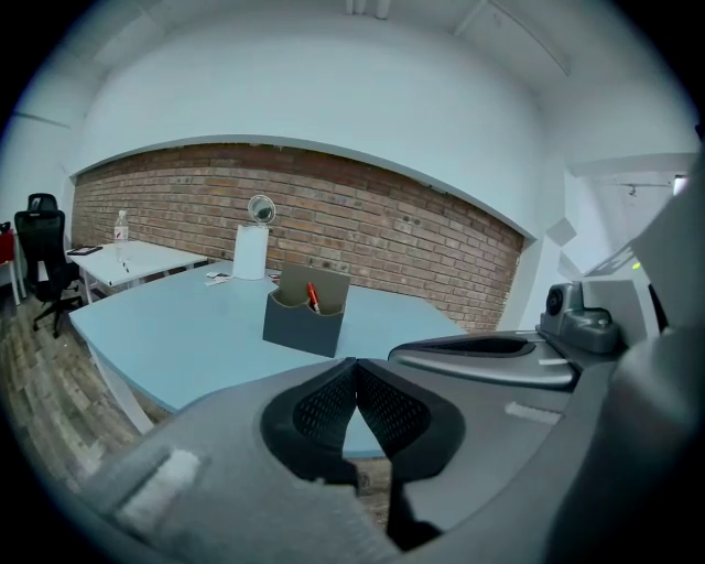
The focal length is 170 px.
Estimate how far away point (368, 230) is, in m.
0.87
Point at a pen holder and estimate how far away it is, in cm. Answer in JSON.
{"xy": [292, 326], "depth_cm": 31.1}
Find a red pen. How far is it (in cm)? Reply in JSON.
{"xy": [310, 286], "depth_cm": 34.7}
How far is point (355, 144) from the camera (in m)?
0.64
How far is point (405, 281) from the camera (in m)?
0.95
